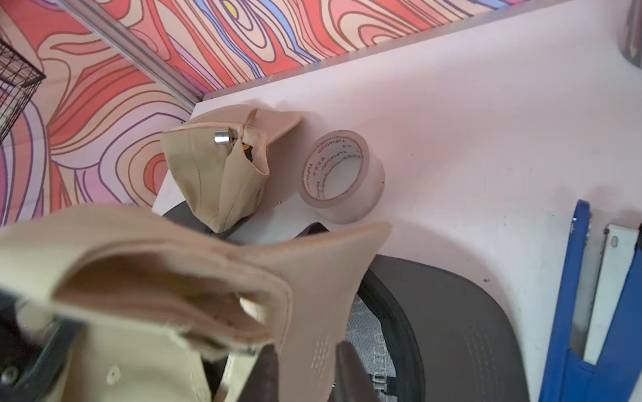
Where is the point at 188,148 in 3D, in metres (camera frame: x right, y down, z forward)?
(-0.202, -0.075, 0.489)

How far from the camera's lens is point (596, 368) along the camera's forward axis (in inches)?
9.07

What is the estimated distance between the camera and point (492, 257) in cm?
31.0

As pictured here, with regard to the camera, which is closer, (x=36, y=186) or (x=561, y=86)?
(x=561, y=86)

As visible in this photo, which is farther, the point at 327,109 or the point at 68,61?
the point at 68,61

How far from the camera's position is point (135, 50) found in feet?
2.132

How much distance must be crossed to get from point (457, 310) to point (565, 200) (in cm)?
13.3

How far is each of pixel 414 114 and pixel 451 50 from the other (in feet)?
0.315

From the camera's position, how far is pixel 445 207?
351mm

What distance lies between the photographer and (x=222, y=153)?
0.496 m

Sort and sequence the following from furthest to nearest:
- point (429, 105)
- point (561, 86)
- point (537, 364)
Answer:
point (429, 105)
point (561, 86)
point (537, 364)

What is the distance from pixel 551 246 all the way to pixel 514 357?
91 millimetres

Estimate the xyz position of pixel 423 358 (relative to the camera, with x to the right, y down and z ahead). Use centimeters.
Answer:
(8.2, 11.7, 27.9)

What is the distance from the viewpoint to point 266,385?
0.078 metres

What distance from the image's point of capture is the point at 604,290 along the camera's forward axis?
24.2 centimetres

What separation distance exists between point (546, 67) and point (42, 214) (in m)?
0.774

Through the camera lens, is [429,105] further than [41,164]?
No

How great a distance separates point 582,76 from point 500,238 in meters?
0.175

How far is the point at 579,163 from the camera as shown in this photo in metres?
0.302

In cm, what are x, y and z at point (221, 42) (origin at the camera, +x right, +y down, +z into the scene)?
(-19.1, -28.3, 60.4)

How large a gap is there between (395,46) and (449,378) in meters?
0.418

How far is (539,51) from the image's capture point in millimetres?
360

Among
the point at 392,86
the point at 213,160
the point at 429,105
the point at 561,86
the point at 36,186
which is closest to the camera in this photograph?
the point at 561,86
